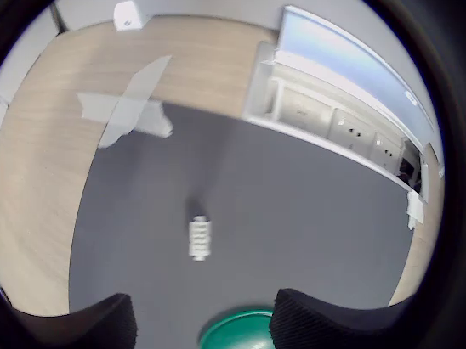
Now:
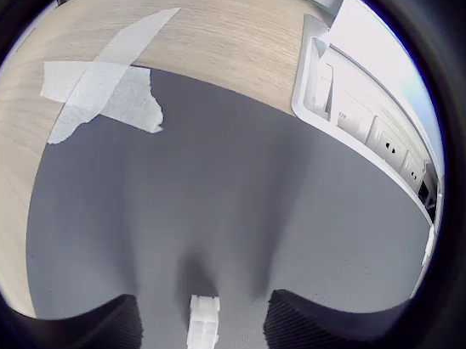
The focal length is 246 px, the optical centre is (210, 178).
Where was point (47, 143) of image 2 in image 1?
[97, 148]
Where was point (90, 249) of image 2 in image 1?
[132, 204]
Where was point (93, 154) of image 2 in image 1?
[132, 151]
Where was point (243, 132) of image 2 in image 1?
[214, 132]
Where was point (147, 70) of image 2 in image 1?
[159, 102]
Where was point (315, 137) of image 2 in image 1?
[257, 129]
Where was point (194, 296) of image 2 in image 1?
[193, 222]
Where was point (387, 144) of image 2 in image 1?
[350, 130]
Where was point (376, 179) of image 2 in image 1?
[310, 149]
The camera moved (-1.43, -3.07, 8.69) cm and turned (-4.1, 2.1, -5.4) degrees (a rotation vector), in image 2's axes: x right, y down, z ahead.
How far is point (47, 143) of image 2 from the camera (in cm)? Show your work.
Same point in image 1: (97, 148)
Lens distortion: too large to triangulate
Depth by eye ≈ 9.8 cm
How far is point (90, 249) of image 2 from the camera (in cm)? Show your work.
Same point in image 1: (132, 204)
Lens distortion: too large to triangulate
Depth by eye ≈ 9.1 cm
